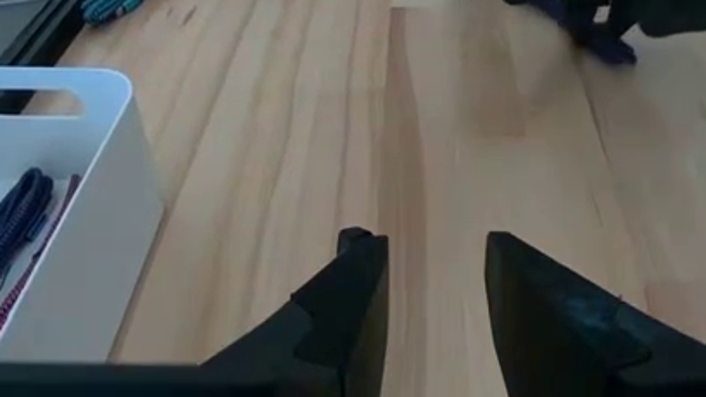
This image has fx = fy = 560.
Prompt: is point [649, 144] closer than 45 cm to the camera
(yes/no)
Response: yes

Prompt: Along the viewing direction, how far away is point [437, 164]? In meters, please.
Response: Estimated at 0.337 m.

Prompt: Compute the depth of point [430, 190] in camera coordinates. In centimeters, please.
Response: Around 32.4 cm.

